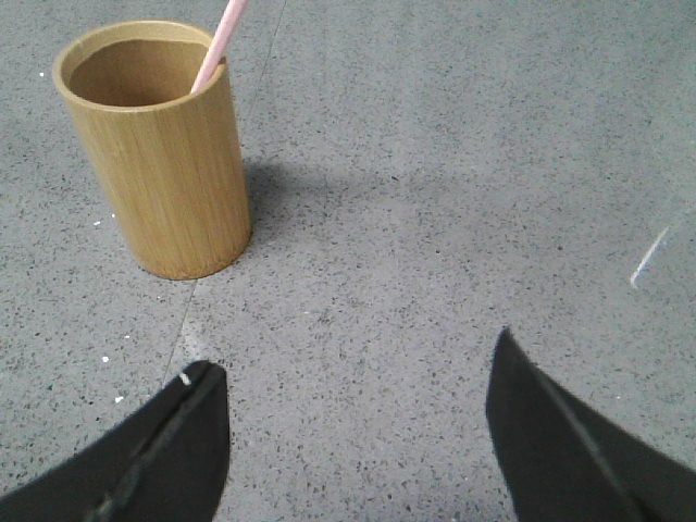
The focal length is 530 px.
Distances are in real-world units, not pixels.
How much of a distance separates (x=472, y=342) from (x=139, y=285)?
0.21 metres

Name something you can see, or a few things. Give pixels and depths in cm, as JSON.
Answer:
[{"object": "chopstick", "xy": [218, 45], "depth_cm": 25.9}, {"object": "bamboo cup", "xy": [162, 153], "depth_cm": 26.2}]

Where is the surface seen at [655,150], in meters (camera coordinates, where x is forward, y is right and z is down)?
(0.433, 0.249, -0.078)

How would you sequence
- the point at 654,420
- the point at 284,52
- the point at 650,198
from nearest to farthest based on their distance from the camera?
the point at 654,420 → the point at 650,198 → the point at 284,52

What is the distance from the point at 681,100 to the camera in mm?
477

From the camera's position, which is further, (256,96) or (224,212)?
(256,96)

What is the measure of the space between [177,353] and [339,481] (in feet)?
0.38

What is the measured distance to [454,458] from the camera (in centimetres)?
27.6

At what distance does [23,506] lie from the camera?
0.213ft

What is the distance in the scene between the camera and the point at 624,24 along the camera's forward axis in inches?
22.03

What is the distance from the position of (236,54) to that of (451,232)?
0.28m

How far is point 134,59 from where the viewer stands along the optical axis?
0.977ft

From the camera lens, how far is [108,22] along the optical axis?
54.1 centimetres

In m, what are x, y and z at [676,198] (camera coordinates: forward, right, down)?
(0.400, 0.246, -0.037)

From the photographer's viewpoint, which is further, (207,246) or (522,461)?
(207,246)

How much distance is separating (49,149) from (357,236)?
0.25 meters

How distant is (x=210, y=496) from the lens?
0.339 feet

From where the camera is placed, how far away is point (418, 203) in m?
0.39
